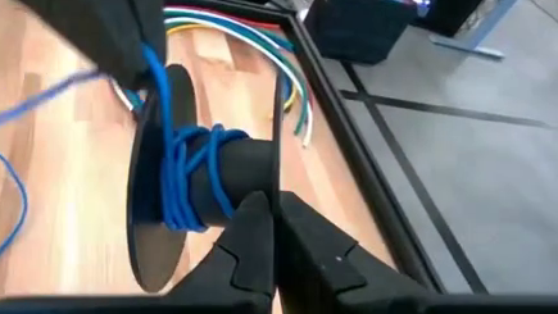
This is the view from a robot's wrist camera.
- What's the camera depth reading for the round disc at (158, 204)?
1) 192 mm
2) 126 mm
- 2
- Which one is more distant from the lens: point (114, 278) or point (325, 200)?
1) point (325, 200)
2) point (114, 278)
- 1
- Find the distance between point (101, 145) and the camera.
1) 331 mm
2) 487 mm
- 1
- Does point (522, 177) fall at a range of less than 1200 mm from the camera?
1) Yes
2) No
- 2
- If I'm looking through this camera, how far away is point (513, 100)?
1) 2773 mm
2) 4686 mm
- 1
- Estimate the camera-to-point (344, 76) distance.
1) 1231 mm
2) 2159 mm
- 2
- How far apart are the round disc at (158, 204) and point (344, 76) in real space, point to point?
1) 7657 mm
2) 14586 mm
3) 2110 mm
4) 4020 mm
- 3
